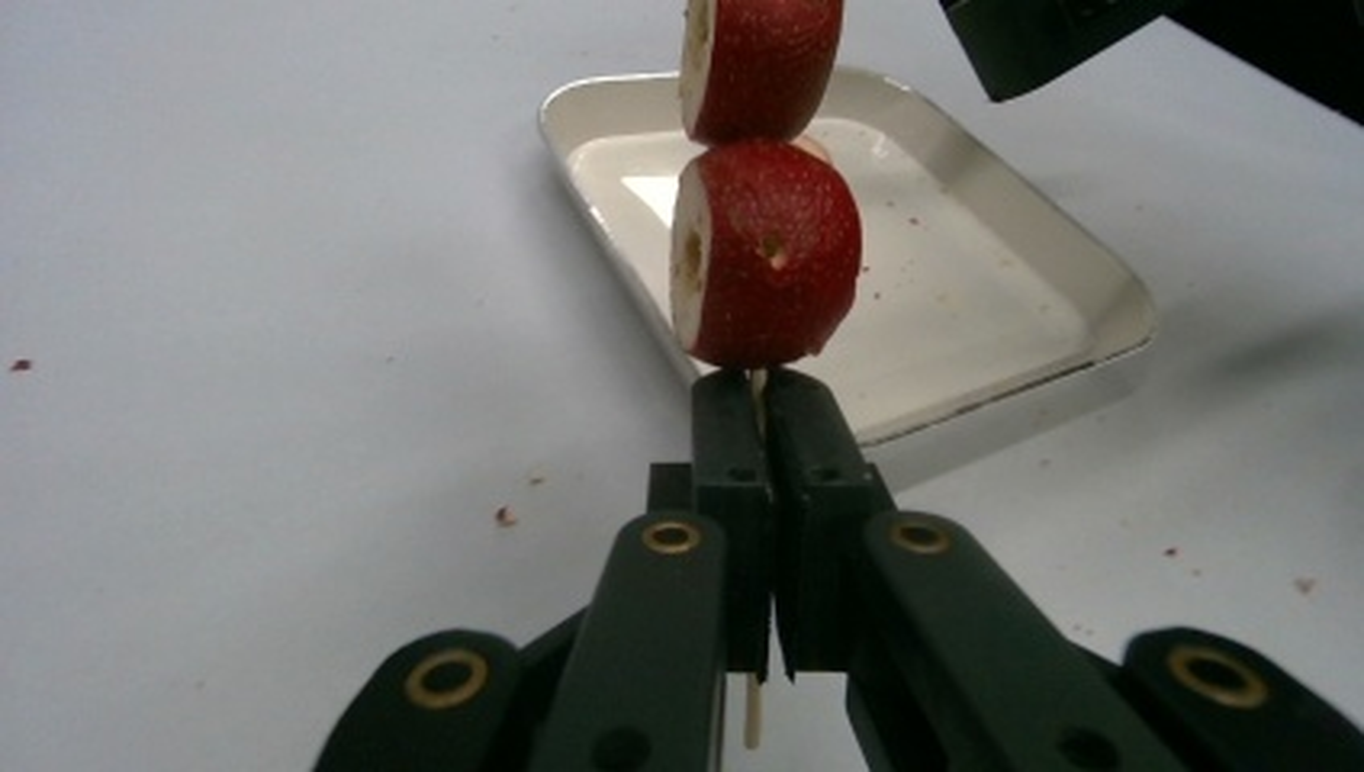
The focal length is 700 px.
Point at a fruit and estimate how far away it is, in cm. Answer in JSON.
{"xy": [764, 217], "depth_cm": 8.6}
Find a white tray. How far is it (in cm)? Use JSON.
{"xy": [1002, 300], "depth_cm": 21.5}
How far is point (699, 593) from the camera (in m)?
0.062
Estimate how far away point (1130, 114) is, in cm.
34.4
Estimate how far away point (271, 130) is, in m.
0.204
